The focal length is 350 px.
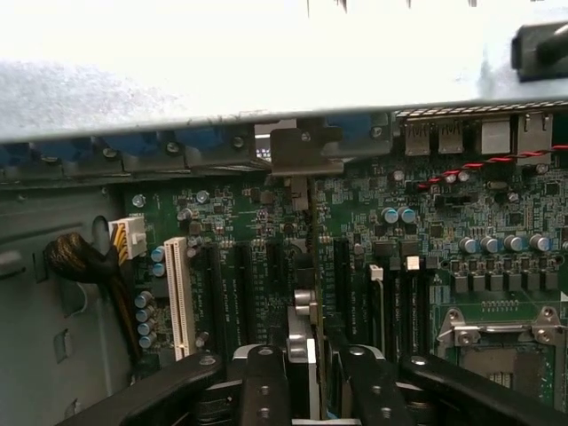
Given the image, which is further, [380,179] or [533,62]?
[380,179]

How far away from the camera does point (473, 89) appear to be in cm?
6.1

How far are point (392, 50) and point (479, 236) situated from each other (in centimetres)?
18.3

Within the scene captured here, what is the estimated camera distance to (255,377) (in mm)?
89

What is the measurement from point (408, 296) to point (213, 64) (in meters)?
0.192

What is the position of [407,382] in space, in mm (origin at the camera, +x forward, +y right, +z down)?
(95, 34, 45)

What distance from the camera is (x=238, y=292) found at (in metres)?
0.224

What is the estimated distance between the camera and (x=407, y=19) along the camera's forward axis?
60 mm

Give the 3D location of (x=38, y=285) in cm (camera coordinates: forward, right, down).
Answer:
(16.0, -11.3, 3.1)

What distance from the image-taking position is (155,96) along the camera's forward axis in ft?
0.213

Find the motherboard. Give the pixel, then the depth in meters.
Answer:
[426,223], 0.211 meters

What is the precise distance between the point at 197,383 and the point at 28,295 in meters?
0.112

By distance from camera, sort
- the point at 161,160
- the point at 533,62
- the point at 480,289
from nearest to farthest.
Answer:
the point at 533,62, the point at 161,160, the point at 480,289

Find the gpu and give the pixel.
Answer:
(302,329)

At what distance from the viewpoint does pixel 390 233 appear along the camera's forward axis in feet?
0.698

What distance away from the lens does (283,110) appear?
0.064m

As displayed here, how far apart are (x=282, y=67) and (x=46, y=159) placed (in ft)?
0.289

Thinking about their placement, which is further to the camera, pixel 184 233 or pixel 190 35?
pixel 184 233

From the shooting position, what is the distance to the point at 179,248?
211mm
